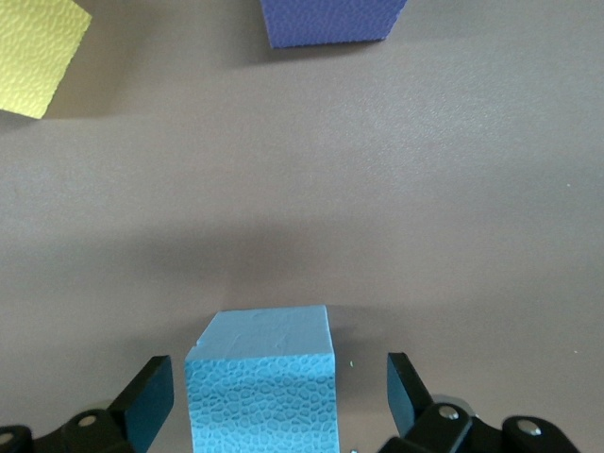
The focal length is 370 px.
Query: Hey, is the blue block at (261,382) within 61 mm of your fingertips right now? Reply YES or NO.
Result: YES
